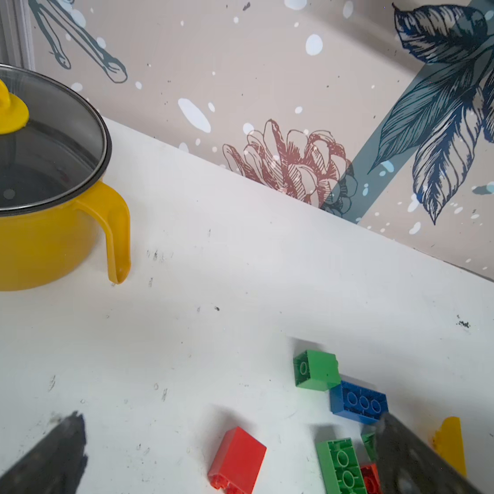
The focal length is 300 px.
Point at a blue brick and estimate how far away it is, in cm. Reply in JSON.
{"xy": [360, 404], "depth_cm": 33.5}
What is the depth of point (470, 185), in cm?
53.3
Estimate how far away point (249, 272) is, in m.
0.411
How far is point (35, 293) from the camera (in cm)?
29.4
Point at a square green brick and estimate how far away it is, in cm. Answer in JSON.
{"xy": [316, 365], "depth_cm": 32.9}
